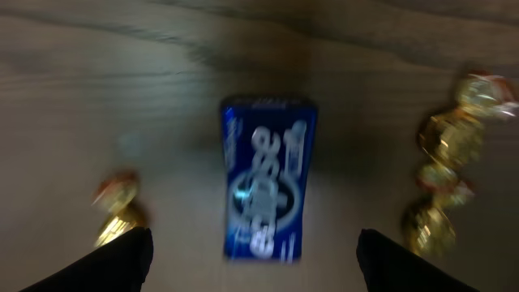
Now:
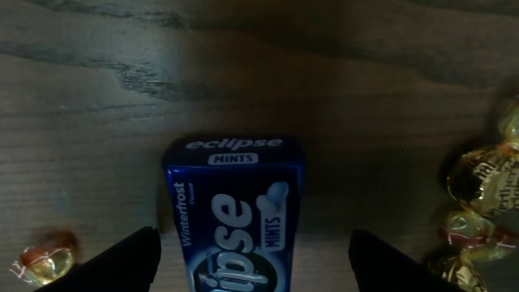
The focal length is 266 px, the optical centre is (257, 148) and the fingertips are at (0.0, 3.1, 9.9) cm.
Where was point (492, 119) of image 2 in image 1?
[452, 94]
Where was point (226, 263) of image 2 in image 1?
[259, 182]
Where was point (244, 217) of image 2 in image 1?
[275, 146]
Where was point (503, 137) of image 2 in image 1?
[458, 103]
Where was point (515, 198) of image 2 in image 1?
[469, 151]
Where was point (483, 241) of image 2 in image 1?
[450, 189]
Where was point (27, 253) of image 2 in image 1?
[105, 181]
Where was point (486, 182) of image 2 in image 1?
[449, 139]
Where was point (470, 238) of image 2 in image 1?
[440, 188]
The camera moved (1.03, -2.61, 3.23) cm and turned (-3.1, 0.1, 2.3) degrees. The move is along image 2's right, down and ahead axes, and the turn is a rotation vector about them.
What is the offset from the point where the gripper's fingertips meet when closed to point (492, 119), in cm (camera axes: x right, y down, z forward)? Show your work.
Same point in image 1: (452, 94)
Lens distortion: small
Corrected for the turn = (452, 94) rotated by (3.1, -0.1, -2.3) degrees = (451, 71)
Parallax in y = 71 - 119 = -48 px
Pixels from centre = 71 - 148 = -77 px
Depth = (focal length * move down - pixels from centre * move ahead) / parallax = (266 * (-2.61) - (-77) * 3.23) / (-48) = (-694.26 - (-248.71)) / (-48) = -445.55 / (-48) = 9.3 cm
Right of the camera = (x - centre x) * depth / focal length = (492 - 257) * 9.3 / 266 = 8.2 cm
Down from the camera = (y - centre y) * depth / focal length = (119 - 148) * 9.3 / 266 = -1.0 cm
From the fingertips = (right, down, depth) - fingertips = (8.2, -1.0, 9.3) - (0.0, 3.1, 9.9) = (8.2, -4.1, -0.6) cm
Between the fingers? no
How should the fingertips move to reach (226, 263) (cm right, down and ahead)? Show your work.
Same point in image 1: (259, 182)
Lens distortion: small
Corrected for the turn = (259, 182) rotated by (3.1, -0.1, -2.3) degrees = (260, 167)
Parallax in y = 167 - 263 = -96 px
Pixels from centre = 167 - 148 = 19 px
Depth = (focal length * move down - pixels from centre * move ahead) / parallax = (266 * (-2.61) - 19 * 3.23) / (-96) = (-694.26 - 61.37) / (-96) = -755.63 / (-96) = 7.9 cm
Right of the camera = (x - centre x) * depth / focal length = (226 - 257) * 7.9 / 266 = -0.9 cm
Down from the camera = (y - centre y) * depth / focal length = (263 - 148) * 7.9 / 266 = 3.4 cm
From the fingertips = (right, down, depth) - fingertips = (-0.9, 3.4, 7.9) - (0.0, 3.1, 9.9) = (-0.9, 0.3, -2.0) cm
Between the fingers? yes
